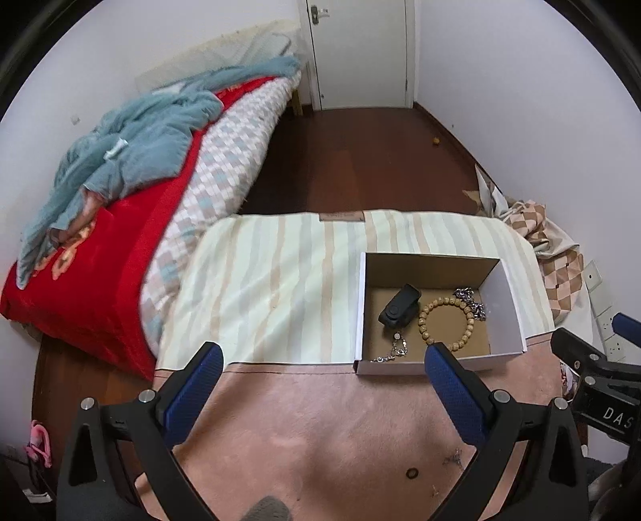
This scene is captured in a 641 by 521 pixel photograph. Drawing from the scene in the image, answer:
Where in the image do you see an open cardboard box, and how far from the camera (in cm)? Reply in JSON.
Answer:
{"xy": [503, 281], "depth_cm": 23.6}

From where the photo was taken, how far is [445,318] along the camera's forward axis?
28.4 centimetres

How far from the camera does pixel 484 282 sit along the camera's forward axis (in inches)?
11.01

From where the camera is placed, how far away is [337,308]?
0.308 meters

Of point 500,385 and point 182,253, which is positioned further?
point 182,253

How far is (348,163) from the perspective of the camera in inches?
51.38

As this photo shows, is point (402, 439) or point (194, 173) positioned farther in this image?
point (194, 173)

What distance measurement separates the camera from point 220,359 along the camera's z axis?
0.102 meters

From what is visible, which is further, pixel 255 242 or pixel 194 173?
pixel 194 173

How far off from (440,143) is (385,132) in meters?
0.408

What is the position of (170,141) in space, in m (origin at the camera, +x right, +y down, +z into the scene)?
(-0.399, -0.342, 0.487)

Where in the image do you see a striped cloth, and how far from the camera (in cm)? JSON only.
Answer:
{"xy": [281, 281], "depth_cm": 33.6}

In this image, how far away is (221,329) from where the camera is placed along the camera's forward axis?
0.302 meters

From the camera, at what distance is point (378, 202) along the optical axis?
1089mm

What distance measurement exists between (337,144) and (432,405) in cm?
157.6

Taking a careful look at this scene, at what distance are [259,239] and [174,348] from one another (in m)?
0.217

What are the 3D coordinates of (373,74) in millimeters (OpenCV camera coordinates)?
(445, -1724, 1602)

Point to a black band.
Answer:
[399, 307]

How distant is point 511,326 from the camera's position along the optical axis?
211mm

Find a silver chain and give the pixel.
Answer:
(395,351)

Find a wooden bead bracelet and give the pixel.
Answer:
(445, 323)

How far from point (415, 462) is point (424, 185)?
1.231 m
